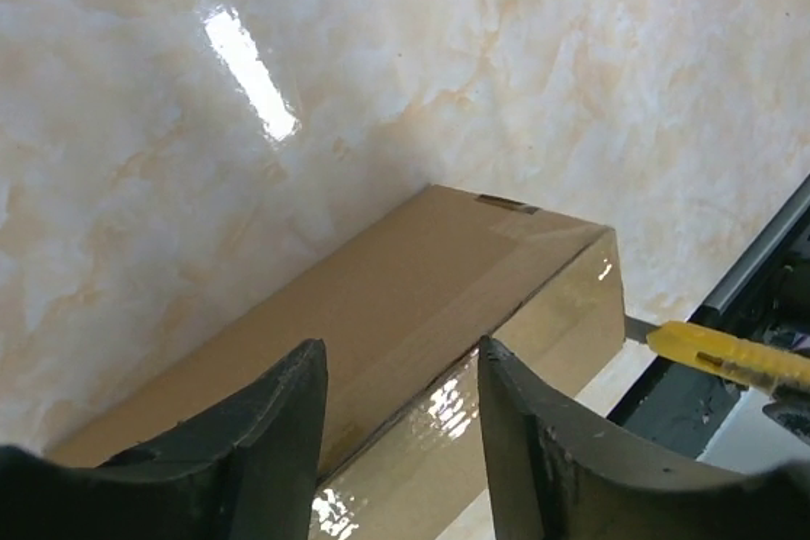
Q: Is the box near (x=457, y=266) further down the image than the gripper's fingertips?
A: No.
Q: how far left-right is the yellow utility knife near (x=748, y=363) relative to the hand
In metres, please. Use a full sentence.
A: The left/right displacement of the yellow utility knife near (x=748, y=363) relative to the tool tip is 0.119 metres right.
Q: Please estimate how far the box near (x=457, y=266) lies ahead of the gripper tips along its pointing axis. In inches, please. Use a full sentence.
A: Looking down the gripper's axis, the fingertips are behind the box near (x=457, y=266) by 1.8 inches.
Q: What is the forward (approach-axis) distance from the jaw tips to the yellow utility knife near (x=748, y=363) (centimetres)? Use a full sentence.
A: Depth-wise, along the approach, the yellow utility knife near (x=748, y=363) lies in front of the fingers by 2.2 centimetres.
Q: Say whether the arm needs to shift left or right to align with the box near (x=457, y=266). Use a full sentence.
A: Measured against the claw, the box near (x=457, y=266) lies right.
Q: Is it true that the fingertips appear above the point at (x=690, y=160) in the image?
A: No.
